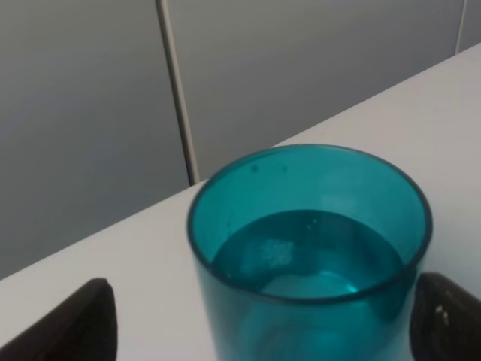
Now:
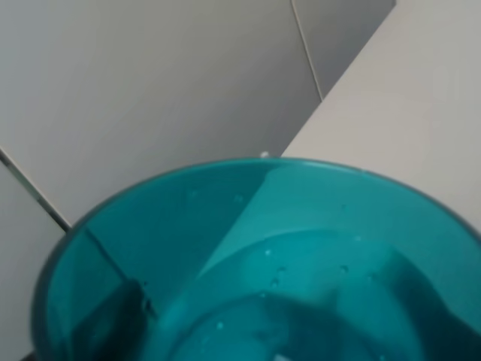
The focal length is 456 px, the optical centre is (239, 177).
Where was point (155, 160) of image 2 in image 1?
[274, 29]
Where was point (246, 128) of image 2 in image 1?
[371, 51]
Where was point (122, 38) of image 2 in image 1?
out of view
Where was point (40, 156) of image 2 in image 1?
out of view
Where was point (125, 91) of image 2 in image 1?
out of view
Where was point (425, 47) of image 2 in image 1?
out of view
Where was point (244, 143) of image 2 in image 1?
[362, 66]
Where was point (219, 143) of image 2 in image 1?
[339, 50]
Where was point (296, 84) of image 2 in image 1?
[439, 32]
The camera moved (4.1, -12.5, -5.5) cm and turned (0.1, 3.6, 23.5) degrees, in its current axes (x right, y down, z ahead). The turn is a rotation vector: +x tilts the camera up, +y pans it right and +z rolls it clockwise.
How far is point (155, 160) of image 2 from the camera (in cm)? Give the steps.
Same point in image 1: (274, 29)
Lens distortion: small
Without the rotation = (274, 29) rotated by (-0.1, -3.6, -23.5) degrees = (184, 34)
Disparity in y = 34 - 160 = -126 px
Pixels from centre = 34 - 177 = -143 px
Depth = (focal length × move down - pixels from centre × move ahead) / disparity = (456 × (-12.5) - (-143) × (-5.5)) / (-126) = (-5700 - 786.5) / (-126) = -6486.5 / (-126) = 51.5 cm
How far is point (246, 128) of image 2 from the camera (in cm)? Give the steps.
Same point in image 1: (371, 51)
Lens distortion: small
Without the rotation = (371, 51) rotated by (-0.1, -3.6, -23.5) degrees = (281, 17)
Disparity in y = 17 - 128 = -111 px
Pixels from centre = 17 - 177 = -160 px
Depth = (focal length × move down - pixels from centre × move ahead) / disparity = (456 × (-12.5) - (-160) × (-5.5)) / (-111) = (-5700 - 880) / (-111) = -6580 / (-111) = 59.3 cm
